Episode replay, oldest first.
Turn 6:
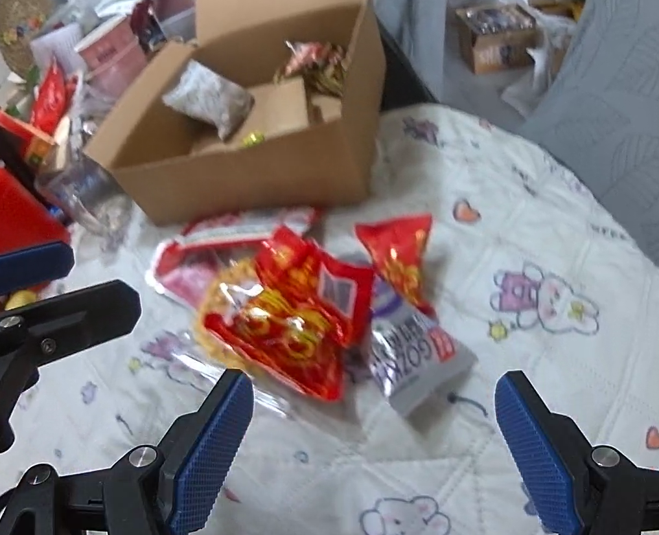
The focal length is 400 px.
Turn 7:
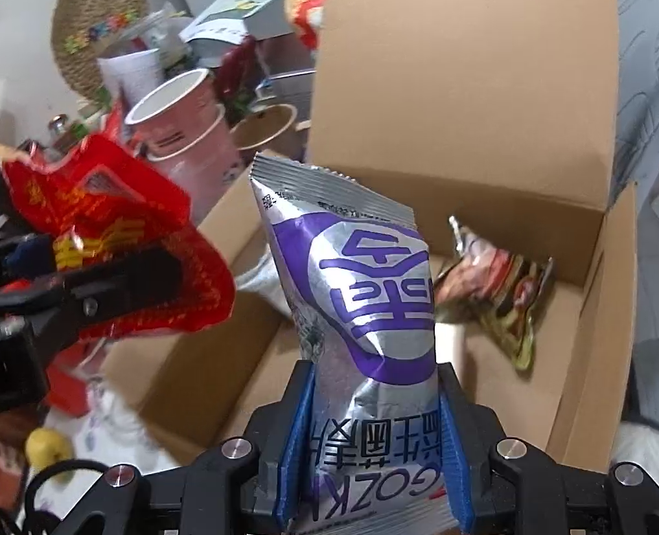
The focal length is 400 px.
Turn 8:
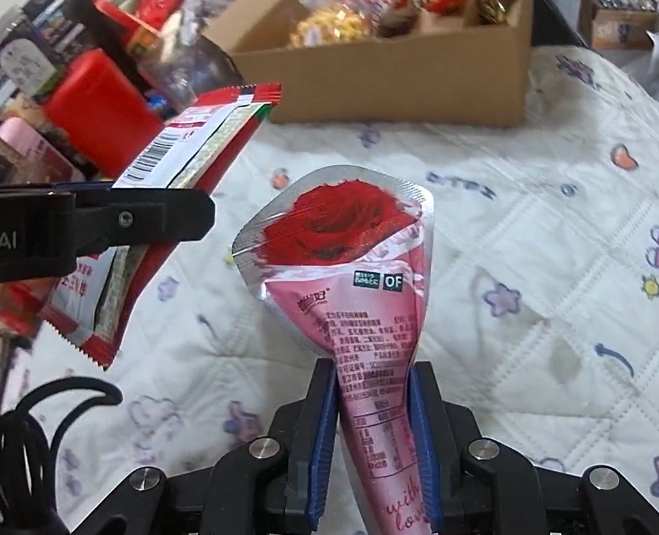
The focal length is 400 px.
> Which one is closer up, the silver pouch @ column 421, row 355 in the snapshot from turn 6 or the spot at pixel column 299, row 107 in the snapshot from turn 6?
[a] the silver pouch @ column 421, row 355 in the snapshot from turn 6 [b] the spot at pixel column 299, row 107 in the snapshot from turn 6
[a]
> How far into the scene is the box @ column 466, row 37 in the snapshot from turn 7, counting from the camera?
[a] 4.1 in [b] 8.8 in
[b]
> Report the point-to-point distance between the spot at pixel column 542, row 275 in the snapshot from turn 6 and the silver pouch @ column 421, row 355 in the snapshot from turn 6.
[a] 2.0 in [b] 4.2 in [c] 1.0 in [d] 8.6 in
[b]
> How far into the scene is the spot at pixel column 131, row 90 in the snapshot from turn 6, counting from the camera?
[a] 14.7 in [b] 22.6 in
[a]
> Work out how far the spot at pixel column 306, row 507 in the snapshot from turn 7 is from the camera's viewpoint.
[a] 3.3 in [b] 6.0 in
[a]
